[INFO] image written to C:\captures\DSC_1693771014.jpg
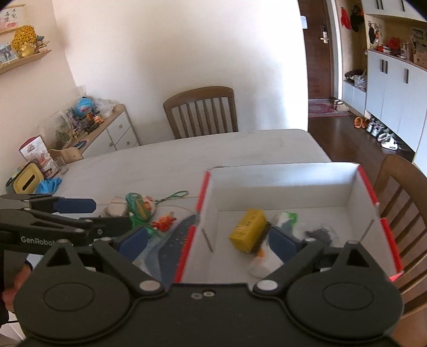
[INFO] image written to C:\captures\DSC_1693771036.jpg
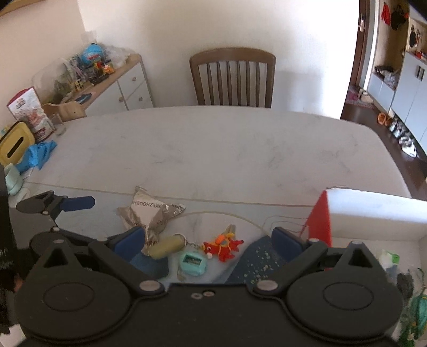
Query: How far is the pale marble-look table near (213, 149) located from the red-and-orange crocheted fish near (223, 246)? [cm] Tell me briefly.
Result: About 21.3 cm, straight-line.
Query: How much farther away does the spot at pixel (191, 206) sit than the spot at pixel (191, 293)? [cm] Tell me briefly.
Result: Something like 27.0 cm.
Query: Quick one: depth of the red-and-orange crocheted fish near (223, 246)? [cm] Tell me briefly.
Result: Roughly 25.9 cm.
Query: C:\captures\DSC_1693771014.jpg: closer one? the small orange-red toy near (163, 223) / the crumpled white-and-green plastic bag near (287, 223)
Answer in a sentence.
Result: Pretty sure it's the crumpled white-and-green plastic bag.
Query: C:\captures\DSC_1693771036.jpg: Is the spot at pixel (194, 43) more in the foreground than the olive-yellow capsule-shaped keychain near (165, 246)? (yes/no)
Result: no
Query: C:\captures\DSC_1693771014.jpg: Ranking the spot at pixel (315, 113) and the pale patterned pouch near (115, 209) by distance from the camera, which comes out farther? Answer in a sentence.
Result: My answer is the spot at pixel (315, 113).
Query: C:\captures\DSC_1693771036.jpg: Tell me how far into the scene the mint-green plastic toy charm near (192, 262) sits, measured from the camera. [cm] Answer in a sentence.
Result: It's 25.0 cm away.
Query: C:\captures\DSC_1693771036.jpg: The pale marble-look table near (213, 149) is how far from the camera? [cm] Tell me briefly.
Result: Estimated at 40.5 cm.
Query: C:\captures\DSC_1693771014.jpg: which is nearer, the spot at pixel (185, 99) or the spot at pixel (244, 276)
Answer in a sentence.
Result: That would be the spot at pixel (244, 276).
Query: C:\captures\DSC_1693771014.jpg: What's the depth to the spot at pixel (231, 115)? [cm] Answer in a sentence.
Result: The depth is 119.9 cm.
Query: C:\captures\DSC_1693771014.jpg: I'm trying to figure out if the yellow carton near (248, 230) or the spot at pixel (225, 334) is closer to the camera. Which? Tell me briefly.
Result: Looks like the spot at pixel (225, 334).
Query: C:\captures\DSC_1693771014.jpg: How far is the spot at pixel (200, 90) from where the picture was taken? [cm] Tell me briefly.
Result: 112.0 cm from the camera.
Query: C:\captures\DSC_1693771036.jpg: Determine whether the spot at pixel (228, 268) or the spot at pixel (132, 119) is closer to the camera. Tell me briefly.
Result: The spot at pixel (228, 268).
